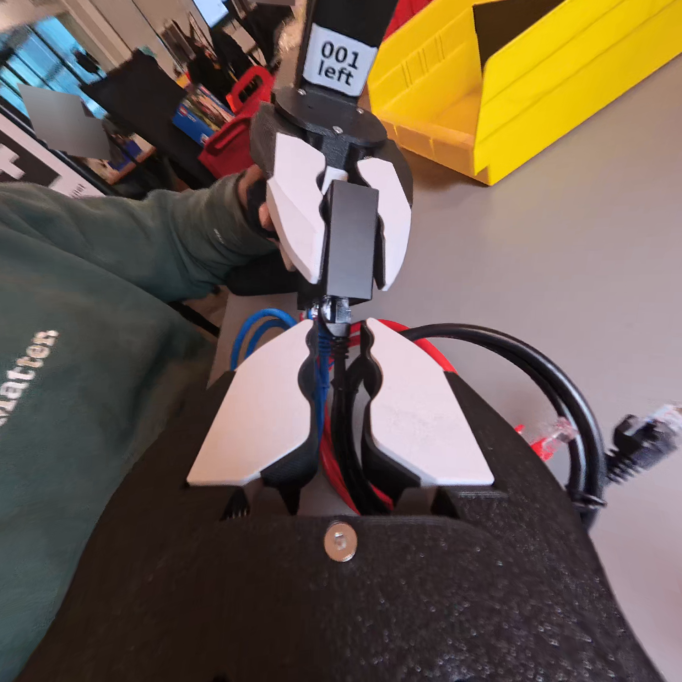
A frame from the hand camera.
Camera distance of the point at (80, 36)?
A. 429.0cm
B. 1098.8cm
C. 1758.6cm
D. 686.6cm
A

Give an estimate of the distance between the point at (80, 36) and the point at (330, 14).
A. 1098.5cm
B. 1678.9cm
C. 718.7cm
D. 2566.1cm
C

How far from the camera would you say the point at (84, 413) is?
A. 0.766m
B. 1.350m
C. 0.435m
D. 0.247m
D

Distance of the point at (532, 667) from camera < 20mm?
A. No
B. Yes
A

